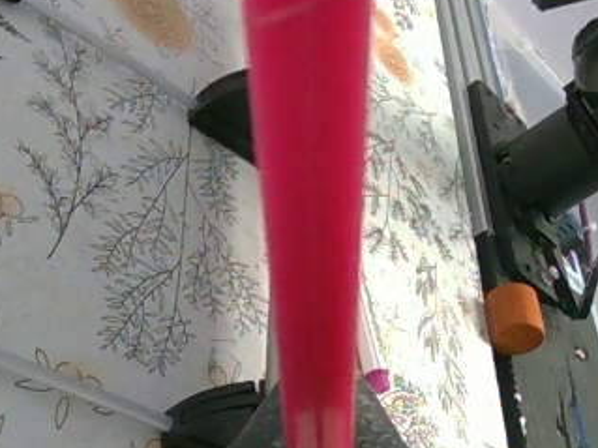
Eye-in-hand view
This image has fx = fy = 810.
Along the viewing direction, how far away is pixel (124, 113)? Roughly is fine.
=> 0.32 meters
Let me check the distance from pixel (246, 385) to pixel (567, 357). Roughly is fine.
=> 0.29 meters
From the camera, how far is pixel (57, 179)? Roughly is fine.
=> 0.27 meters
Estimate the depth separation of pixel (441, 310) relative to pixel (120, 111). Roughly is fine.
=> 0.10 meters
Pixel (246, 385) is how far from the camera? Roughly is fine.
=> 0.28 meters
